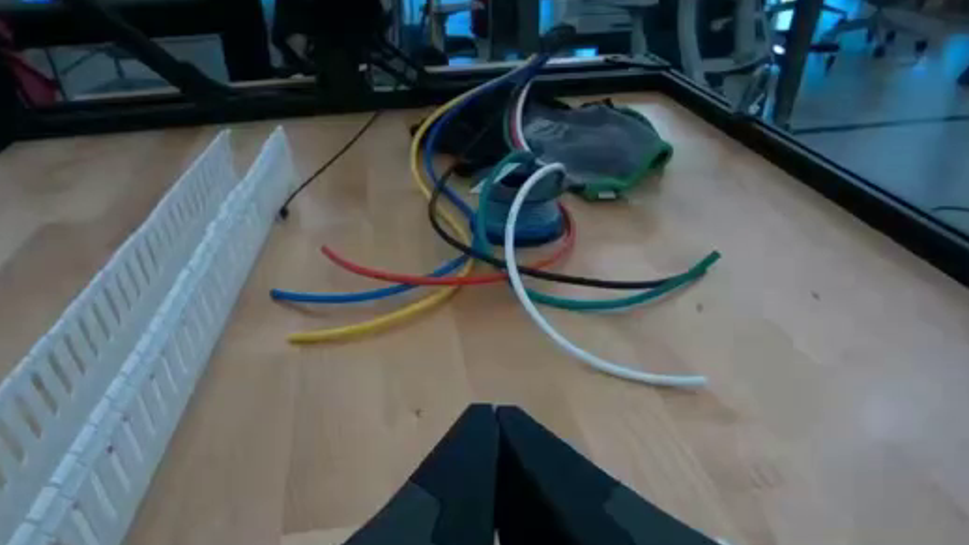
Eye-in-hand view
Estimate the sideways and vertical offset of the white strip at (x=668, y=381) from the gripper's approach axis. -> Right: 10.1 cm / down: 7.3 cm.
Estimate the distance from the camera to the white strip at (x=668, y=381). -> 29.6 cm.
